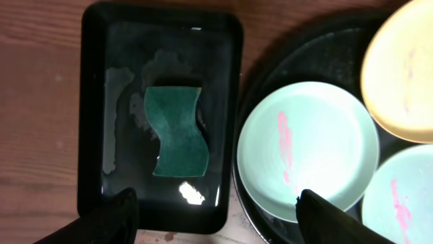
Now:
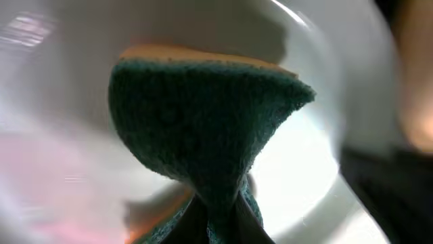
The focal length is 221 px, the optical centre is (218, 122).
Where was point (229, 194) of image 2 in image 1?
moved
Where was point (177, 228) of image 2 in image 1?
on the gripper
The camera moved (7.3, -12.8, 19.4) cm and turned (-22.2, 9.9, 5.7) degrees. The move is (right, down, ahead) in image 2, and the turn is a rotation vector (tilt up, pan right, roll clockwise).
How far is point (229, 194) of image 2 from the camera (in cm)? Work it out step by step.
Same point in image 1: it moved, so can't triangulate
Depth ~ 7.8 cm
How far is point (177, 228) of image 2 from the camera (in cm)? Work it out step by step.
Same point in image 1: it moves with the camera, so can't triangulate
Depth ~ 6.2 cm
